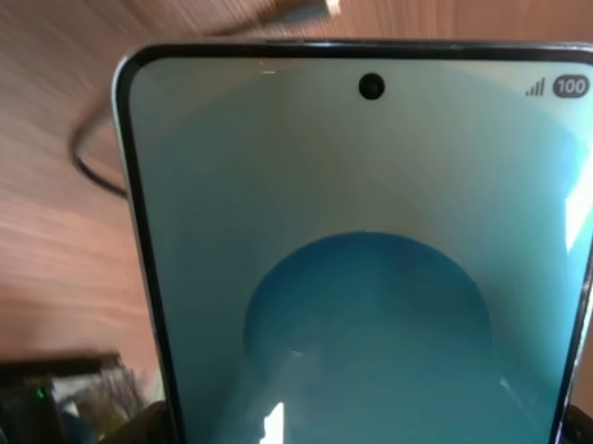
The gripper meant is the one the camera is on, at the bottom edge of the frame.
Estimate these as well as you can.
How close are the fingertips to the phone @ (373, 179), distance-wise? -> Approx. 0.051m.
